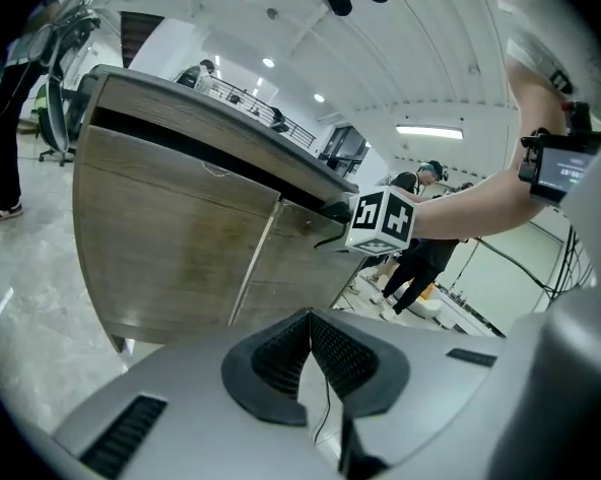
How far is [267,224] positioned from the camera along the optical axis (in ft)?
0.994

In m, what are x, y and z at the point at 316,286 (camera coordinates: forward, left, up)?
(0.480, -0.050, -0.150)

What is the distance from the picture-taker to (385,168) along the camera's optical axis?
376.4cm

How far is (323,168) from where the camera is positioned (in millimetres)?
288

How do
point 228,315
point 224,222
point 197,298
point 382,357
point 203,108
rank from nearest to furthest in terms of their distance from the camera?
1. point 382,357
2. point 203,108
3. point 224,222
4. point 197,298
5. point 228,315

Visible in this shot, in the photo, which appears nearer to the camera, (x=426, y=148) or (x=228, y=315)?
(x=228, y=315)

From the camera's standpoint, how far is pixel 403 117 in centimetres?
197.9

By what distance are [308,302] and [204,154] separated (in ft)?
1.640

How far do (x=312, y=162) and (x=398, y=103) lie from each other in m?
3.018

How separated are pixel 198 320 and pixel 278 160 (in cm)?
44.1

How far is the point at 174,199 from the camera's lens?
0.205m

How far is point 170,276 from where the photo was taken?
10.28 inches

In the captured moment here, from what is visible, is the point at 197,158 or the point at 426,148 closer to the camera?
the point at 197,158

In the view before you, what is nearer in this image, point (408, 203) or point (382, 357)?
point (382, 357)

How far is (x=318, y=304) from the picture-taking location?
1.795 feet

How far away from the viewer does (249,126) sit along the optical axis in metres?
0.200

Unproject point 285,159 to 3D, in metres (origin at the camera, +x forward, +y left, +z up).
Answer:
(0.252, 0.027, 0.142)

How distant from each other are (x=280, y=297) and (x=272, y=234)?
214mm

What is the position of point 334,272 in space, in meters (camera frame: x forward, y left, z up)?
(0.483, -0.109, -0.105)

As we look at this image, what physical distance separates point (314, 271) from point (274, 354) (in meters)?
0.369

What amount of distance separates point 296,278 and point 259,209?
0.746 feet

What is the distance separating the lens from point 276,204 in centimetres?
29.0

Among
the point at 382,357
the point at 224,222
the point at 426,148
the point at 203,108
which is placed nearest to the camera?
the point at 382,357
